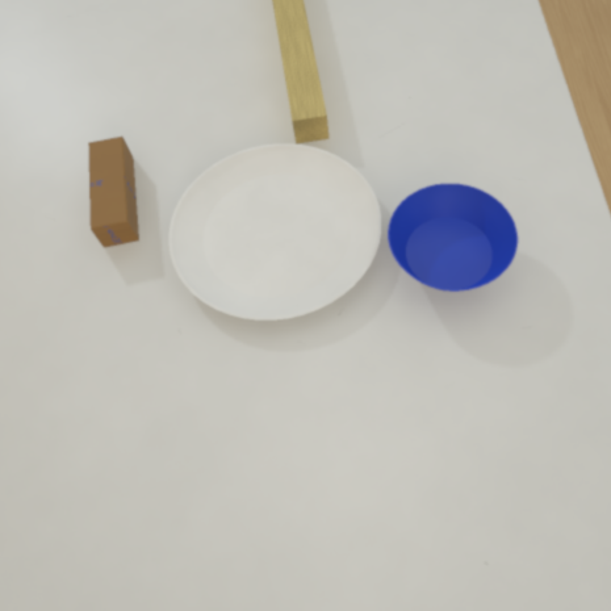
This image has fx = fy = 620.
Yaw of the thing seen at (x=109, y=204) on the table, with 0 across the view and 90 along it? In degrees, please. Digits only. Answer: 79
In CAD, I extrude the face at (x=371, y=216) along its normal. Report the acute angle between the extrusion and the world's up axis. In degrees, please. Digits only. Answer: 29
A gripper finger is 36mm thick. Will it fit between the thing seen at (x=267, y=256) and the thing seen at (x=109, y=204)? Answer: No
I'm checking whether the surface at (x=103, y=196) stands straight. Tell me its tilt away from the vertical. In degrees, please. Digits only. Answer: 90
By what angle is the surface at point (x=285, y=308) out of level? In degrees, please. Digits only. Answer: 26
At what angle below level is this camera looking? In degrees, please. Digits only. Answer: 62
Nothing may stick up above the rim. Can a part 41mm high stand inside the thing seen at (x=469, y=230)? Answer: No
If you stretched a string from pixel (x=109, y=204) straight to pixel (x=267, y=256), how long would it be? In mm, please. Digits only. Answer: 112
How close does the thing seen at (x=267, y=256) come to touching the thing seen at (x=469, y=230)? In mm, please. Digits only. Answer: 12
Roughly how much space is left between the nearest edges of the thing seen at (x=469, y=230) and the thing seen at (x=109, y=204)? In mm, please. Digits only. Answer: 172
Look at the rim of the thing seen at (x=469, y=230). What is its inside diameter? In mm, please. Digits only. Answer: 79
